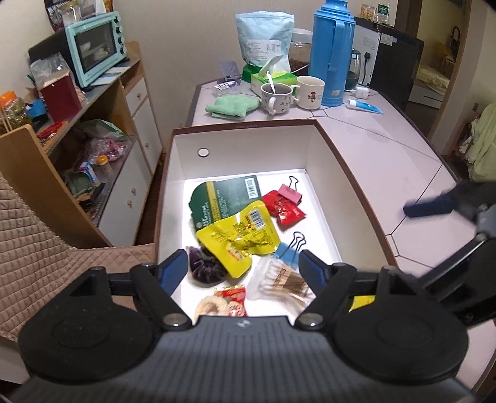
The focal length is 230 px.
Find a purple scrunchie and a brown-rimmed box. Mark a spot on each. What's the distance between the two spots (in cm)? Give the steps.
Purple scrunchie: pixel (205, 268), depth: about 29.0 cm
Brown-rimmed box: pixel (248, 126), depth: about 36.1 cm
Offset across the image: about 21.7 cm
Depth offset = 36.1 - 29.0 = 7.1 cm
Distance = sqrt(offset across the image^2 + depth offset^2) = sqrt(21.7^2 + 7.1^2) = 22.8 cm
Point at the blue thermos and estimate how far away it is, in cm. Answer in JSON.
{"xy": [333, 56], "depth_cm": 52.1}
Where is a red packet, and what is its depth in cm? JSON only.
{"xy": [284, 211], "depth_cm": 36.3}
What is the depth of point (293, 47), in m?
0.656
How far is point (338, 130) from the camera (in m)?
0.556
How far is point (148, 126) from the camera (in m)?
1.254
